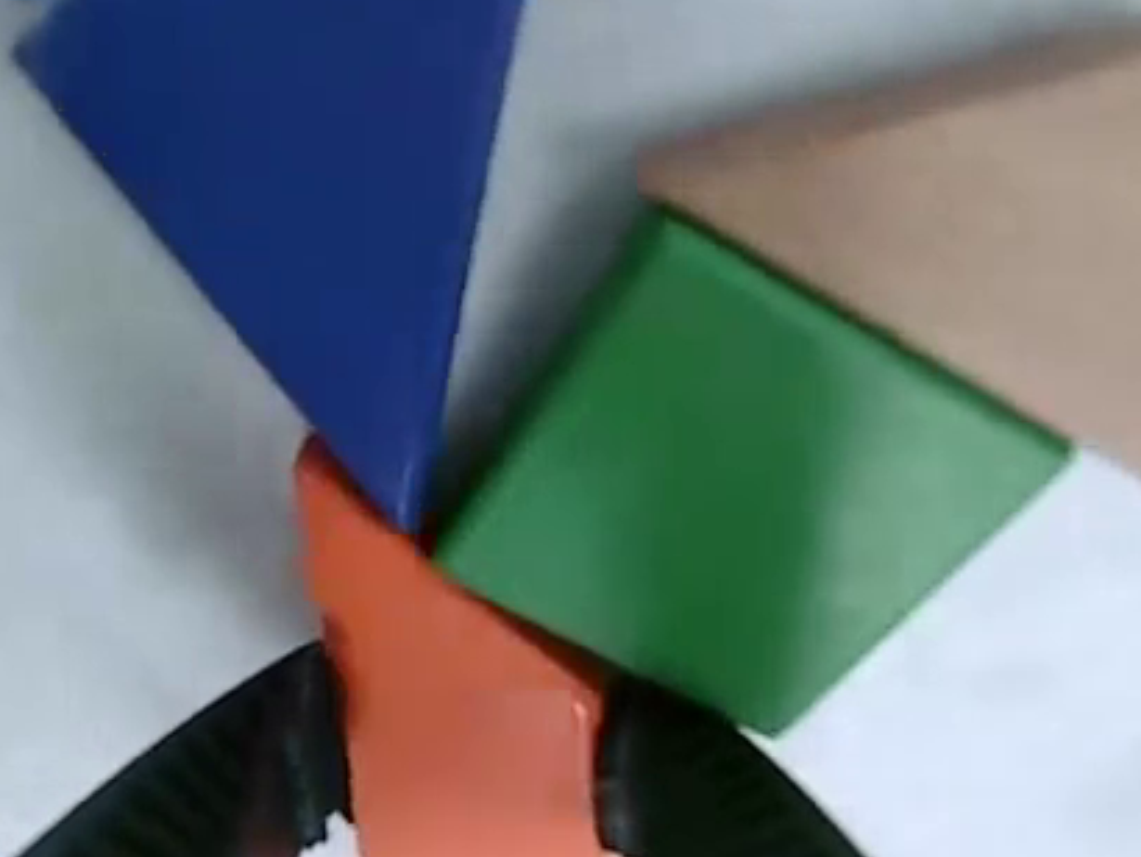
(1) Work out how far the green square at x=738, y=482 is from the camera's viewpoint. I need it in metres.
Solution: 0.099 m
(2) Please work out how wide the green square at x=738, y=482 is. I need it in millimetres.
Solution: 35 mm
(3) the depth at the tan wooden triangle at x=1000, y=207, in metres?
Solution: 0.084 m
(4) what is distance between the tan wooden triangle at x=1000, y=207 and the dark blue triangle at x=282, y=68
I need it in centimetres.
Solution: 5.0 cm
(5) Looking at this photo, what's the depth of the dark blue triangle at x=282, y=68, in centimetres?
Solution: 8.7 cm
